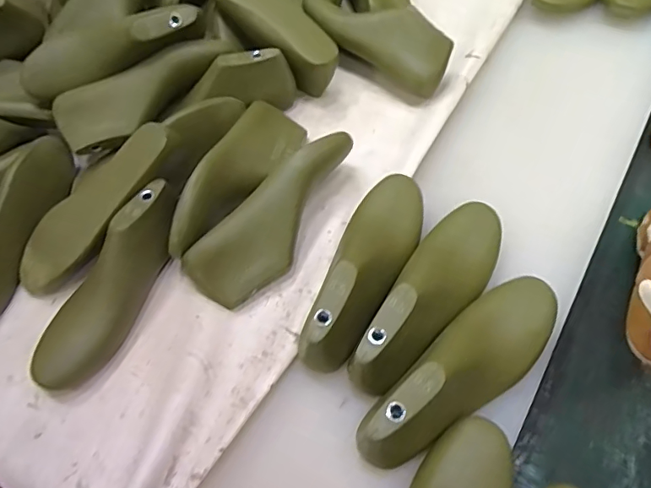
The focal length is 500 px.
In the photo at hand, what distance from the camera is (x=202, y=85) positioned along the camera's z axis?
0.69 metres

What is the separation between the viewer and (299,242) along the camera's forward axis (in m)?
0.63

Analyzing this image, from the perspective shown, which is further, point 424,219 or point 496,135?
point 496,135

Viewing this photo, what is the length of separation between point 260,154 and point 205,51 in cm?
18.4

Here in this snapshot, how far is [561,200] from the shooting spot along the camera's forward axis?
0.63m

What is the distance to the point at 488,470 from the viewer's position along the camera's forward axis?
1.438ft

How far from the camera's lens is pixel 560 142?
673mm

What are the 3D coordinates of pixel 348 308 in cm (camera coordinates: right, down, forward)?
(2.2, 6.3, 48.9)

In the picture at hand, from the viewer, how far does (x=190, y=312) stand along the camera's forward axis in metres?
0.58

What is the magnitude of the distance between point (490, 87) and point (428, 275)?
1.168ft

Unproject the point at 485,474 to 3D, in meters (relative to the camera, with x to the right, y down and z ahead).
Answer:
(0.139, 0.202, 0.436)

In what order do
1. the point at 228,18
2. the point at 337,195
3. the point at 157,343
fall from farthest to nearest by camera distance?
the point at 228,18
the point at 337,195
the point at 157,343

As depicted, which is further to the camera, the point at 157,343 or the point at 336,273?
the point at 157,343

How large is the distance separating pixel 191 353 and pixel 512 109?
535 mm

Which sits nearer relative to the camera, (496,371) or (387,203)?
(496,371)

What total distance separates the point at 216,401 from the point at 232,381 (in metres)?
0.03

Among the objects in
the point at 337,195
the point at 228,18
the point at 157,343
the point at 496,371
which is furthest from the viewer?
the point at 228,18

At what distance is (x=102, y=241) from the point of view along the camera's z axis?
0.58m

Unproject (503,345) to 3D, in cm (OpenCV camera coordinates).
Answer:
(17.7, 10.1, 49.5)

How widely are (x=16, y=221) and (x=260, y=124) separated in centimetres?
31.6

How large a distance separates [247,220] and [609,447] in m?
0.46

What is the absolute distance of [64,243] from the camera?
22.60 inches

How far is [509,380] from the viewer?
0.49m
